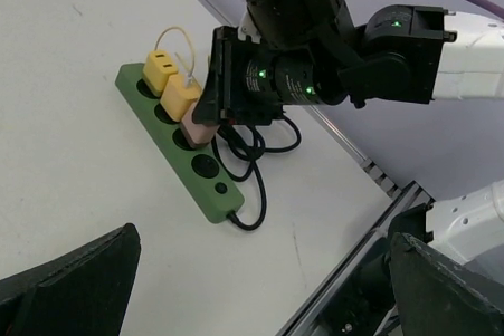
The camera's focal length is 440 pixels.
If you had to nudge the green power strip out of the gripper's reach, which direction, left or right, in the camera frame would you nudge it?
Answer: Left
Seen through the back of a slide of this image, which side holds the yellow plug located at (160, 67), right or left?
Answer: Right
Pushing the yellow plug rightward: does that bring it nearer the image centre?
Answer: Yes
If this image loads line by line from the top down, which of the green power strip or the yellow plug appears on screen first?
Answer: The yellow plug
